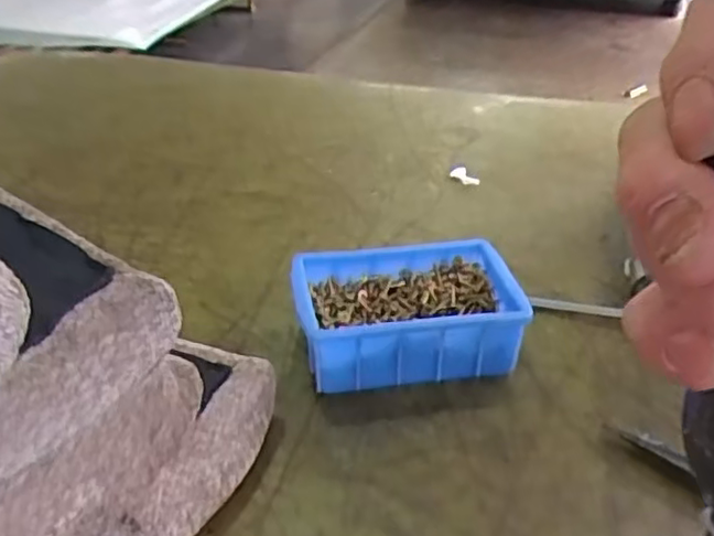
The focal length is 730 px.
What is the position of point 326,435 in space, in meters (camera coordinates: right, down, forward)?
(-0.018, 0.098, 0.425)

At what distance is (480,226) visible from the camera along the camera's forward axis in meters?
0.628

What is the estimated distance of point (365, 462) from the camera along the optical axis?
407 millimetres

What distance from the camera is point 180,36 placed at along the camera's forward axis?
8.743ft

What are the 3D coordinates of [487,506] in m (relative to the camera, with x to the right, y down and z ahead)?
(0.069, 0.125, 0.382)

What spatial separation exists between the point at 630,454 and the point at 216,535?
0.235 meters

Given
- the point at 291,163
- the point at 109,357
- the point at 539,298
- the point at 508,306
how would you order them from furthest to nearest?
1. the point at 291,163
2. the point at 539,298
3. the point at 508,306
4. the point at 109,357

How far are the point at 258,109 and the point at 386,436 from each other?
0.469 m

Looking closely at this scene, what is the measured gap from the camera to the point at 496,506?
38.2cm

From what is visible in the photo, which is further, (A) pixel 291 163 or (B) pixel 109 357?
(A) pixel 291 163

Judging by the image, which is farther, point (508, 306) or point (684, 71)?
point (508, 306)

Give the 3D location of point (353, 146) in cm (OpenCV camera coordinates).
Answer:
(-0.4, -12.9, 76.9)

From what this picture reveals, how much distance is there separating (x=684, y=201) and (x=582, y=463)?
299mm

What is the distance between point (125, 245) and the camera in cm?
57.7

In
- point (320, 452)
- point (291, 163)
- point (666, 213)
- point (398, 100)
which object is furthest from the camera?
point (398, 100)

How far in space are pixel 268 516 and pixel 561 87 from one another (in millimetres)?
2031

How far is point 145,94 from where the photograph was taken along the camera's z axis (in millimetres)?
832

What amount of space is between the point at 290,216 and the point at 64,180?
0.202 meters

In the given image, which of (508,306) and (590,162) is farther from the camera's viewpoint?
(590,162)

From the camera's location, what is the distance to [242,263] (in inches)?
22.30

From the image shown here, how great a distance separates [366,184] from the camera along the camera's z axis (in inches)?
27.18

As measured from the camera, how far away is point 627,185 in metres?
0.152

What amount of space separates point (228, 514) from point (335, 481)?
60 millimetres
